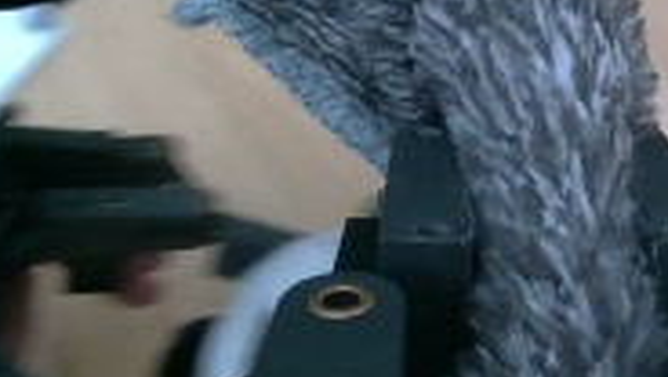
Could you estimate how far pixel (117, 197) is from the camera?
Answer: About 9.1 in
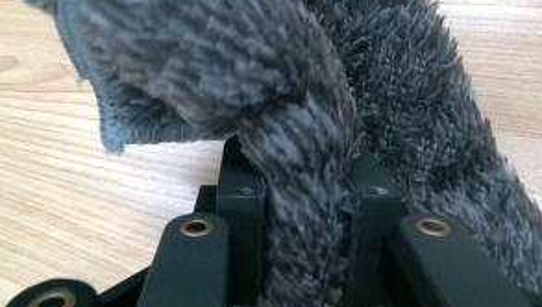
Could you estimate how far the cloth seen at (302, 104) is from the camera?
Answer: About 3.0 in
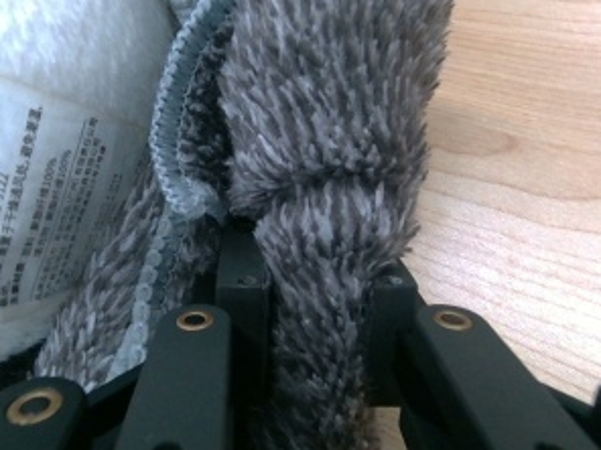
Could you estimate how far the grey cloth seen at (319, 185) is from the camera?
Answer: About 3.1 in
